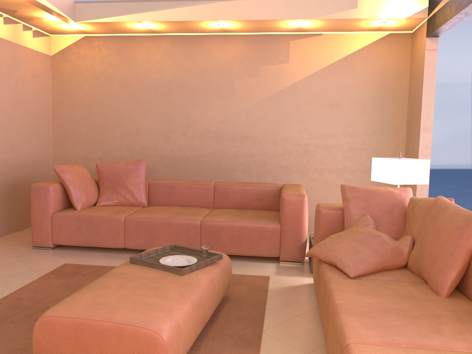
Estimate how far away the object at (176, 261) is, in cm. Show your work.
Endpoints: (159, 262), (197, 259)
Real size ≈ 24.1 cm
Apparent size = sqrt((197 - 159)^2 + (262 - 259)^2) = 38 px
Focal length ≈ 410 px
Distance from the camera = focal length * real size / apparent size = 410 * 24.1 / 38 = 260.0 cm
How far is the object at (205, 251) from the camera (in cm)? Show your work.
Endpoints: (204, 244), (204, 258)
Real size ≈ 9.3 cm
Apparent size = 258 - 244 = 14 px
Distance from the camera = focal length * real size / apparent size = 410 * 9.3 / 14 = 272.4 cm
